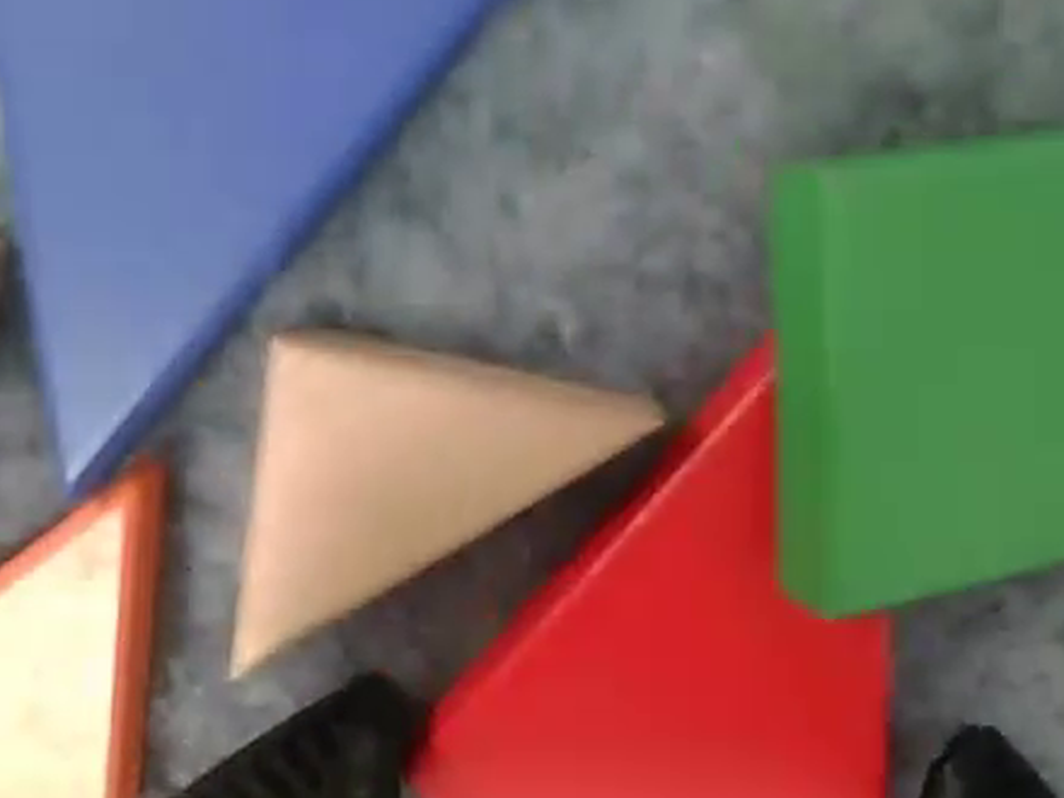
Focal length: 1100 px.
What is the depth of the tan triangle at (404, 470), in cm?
9.6
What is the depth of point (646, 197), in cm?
9.5
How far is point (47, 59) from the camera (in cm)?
8.4
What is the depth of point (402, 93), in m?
0.08
